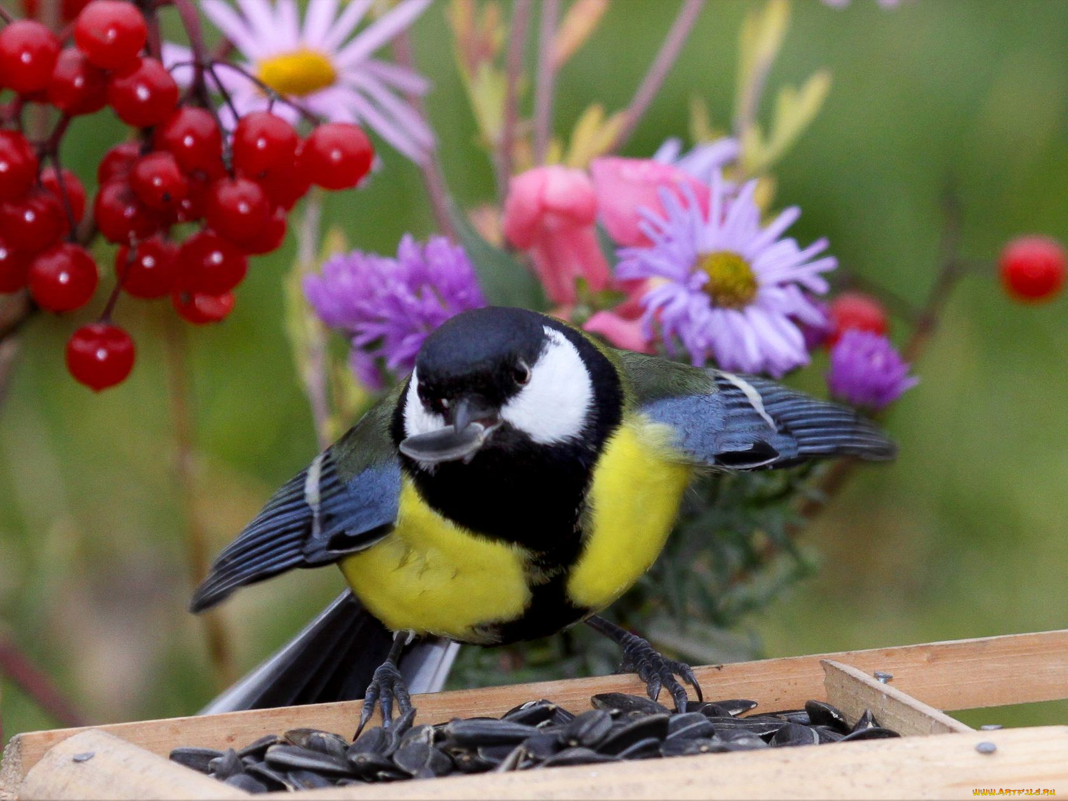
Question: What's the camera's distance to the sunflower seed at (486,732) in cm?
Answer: 34.4 cm.

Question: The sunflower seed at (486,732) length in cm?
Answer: 1.6 cm.

